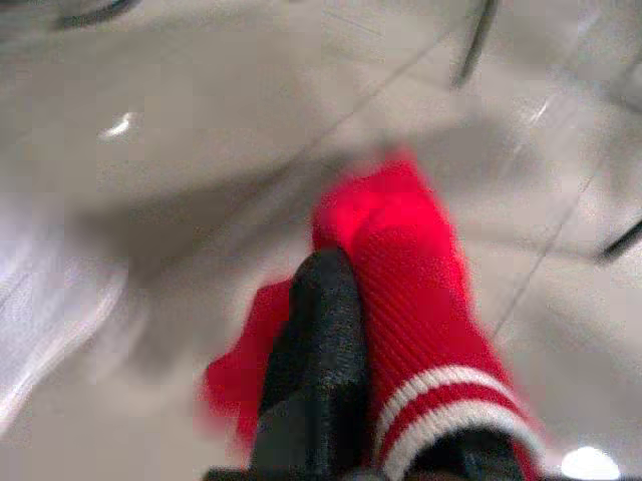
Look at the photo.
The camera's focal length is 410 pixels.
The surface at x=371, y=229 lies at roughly 3.3 in from the camera.
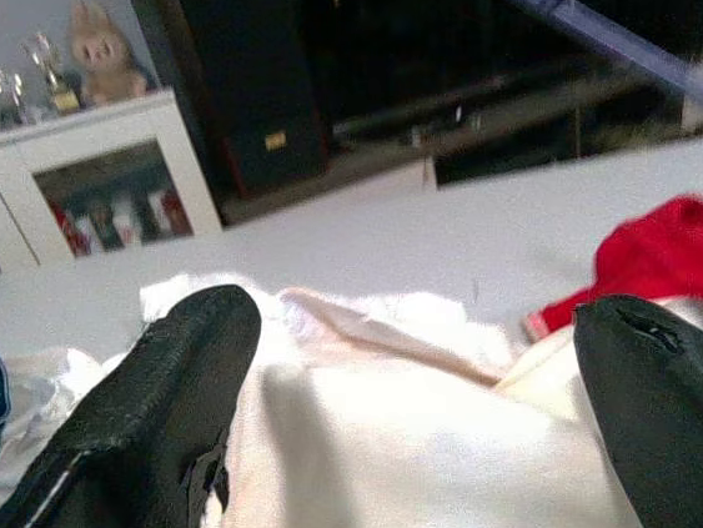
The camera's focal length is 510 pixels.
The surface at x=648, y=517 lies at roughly 3.0 in from the camera.
